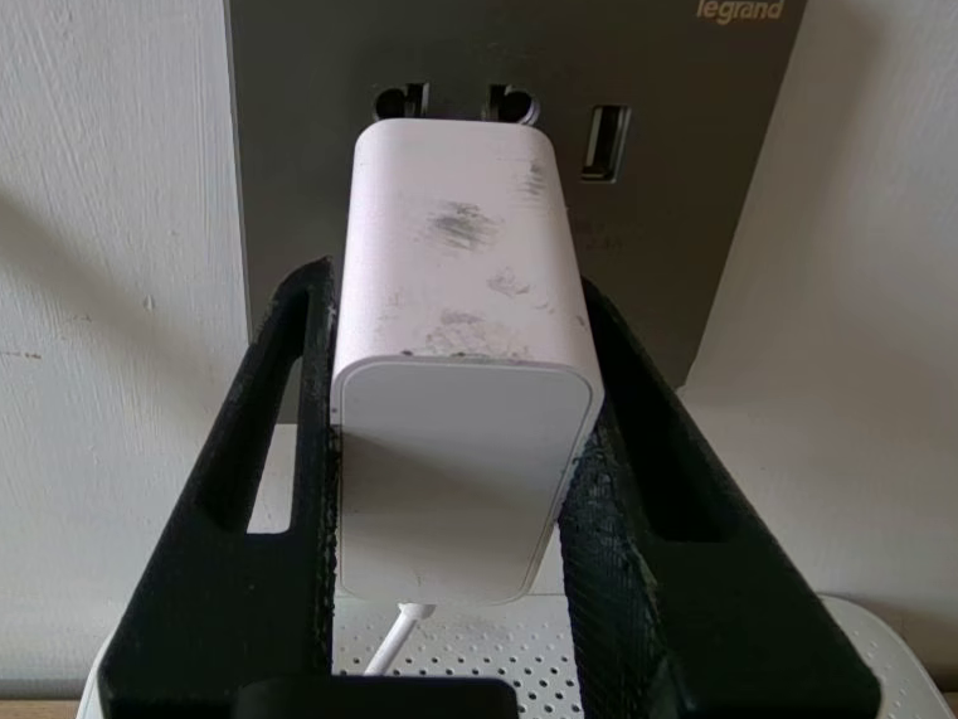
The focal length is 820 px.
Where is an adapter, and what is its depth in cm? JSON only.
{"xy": [460, 354], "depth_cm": 9.0}
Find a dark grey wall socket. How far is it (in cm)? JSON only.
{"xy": [693, 188], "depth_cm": 13.9}
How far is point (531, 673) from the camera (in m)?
0.204
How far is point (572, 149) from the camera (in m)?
0.134
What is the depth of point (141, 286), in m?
0.157
